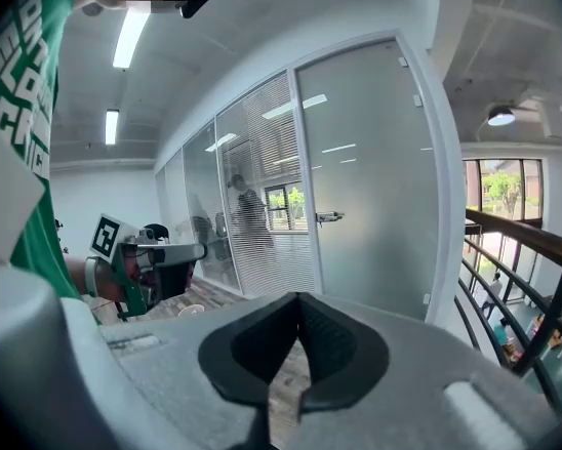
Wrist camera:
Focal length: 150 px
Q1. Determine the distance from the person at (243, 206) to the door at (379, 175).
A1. about 1239 mm

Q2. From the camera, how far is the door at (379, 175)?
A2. about 814 mm

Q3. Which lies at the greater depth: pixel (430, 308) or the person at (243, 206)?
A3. the person at (243, 206)

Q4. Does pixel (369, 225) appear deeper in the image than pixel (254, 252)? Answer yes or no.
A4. no

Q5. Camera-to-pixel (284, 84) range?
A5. about 1005 mm

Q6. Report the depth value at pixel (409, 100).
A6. about 576 mm

